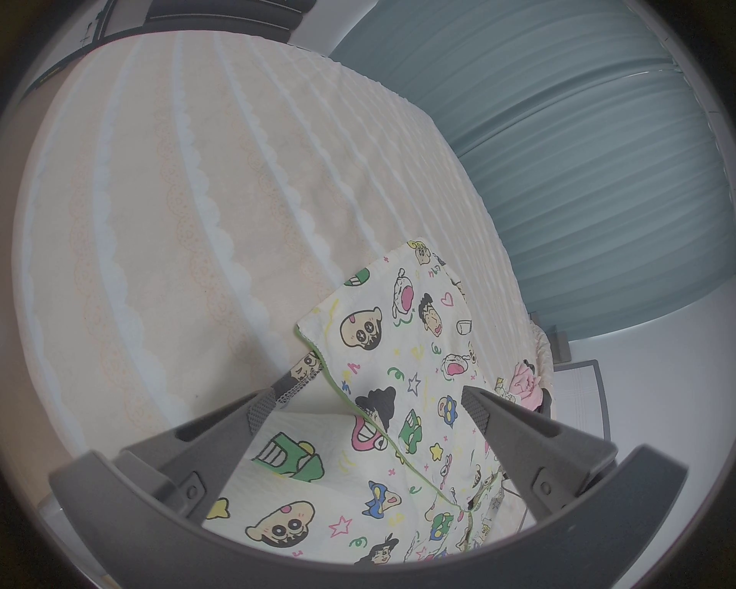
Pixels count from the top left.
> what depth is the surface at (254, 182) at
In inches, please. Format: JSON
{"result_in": 5.9}
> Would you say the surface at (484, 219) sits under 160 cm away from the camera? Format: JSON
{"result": true}
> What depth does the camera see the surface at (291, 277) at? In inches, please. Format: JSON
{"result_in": 6.1}
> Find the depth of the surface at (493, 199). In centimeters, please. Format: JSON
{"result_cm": 114.3}
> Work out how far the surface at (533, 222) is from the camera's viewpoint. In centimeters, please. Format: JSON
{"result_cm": 105.6}
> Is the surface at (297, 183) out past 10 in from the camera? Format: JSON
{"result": false}
